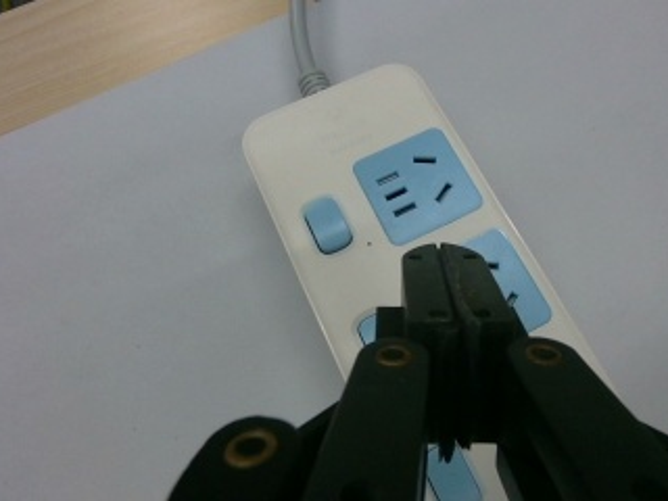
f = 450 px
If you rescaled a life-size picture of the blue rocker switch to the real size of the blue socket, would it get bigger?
yes
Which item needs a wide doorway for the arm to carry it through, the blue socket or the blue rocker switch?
the blue socket
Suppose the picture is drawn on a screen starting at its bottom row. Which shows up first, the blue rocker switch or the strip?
the blue rocker switch
